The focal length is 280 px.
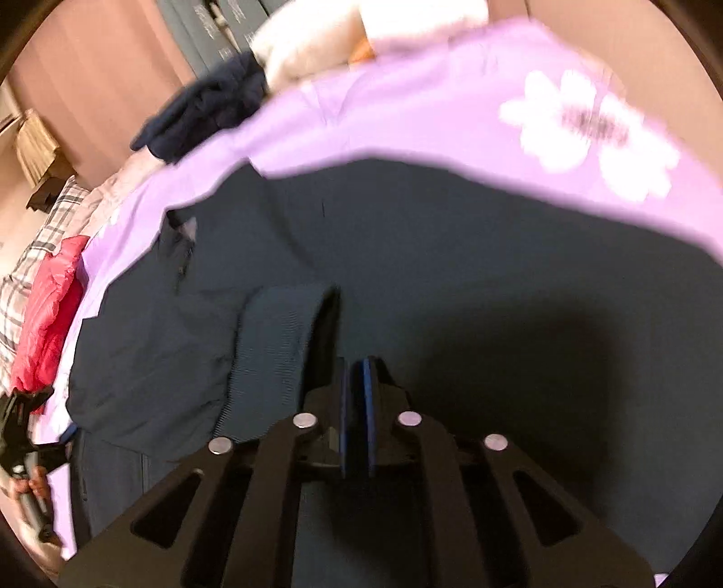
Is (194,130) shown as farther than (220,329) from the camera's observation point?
Yes

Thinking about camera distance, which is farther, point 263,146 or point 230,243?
point 263,146

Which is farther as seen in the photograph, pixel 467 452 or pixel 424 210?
pixel 424 210

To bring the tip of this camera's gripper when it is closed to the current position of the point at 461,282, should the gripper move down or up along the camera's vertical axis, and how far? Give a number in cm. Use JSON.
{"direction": "up", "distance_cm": 4.4}

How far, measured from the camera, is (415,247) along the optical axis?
157 millimetres

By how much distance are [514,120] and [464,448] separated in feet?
1.023

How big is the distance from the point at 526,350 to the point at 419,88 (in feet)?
1.232

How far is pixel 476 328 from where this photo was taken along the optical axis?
0.410ft

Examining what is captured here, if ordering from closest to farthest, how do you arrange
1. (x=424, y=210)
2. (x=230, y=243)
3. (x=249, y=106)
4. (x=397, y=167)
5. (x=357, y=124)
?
(x=424, y=210) → (x=397, y=167) → (x=230, y=243) → (x=357, y=124) → (x=249, y=106)

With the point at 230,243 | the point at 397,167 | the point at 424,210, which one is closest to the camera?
the point at 424,210

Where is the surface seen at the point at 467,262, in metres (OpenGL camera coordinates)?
(0.061, 0.019, -0.146)

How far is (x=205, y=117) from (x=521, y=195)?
0.479 meters

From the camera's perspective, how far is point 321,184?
216mm

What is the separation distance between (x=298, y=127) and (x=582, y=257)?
1.290 feet

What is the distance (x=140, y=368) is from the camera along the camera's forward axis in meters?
0.194

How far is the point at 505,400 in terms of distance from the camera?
0.338ft

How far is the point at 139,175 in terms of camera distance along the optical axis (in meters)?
0.646

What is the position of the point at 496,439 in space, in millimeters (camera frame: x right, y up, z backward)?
(42, -43, -68)

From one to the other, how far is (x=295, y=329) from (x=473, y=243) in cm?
11.2

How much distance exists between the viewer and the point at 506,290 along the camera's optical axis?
0.129 meters

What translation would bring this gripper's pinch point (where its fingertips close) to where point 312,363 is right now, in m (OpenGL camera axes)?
(-0.024, 0.002, -0.007)

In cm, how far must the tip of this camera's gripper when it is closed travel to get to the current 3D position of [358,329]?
2.5

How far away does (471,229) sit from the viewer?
15.6cm

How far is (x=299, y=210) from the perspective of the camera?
0.212m

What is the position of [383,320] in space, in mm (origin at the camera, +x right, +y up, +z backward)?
(13, -13, -143)

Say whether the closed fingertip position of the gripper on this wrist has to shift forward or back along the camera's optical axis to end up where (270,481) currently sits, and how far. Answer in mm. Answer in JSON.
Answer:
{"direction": "back", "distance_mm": 77}

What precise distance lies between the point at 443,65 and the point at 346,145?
215 millimetres
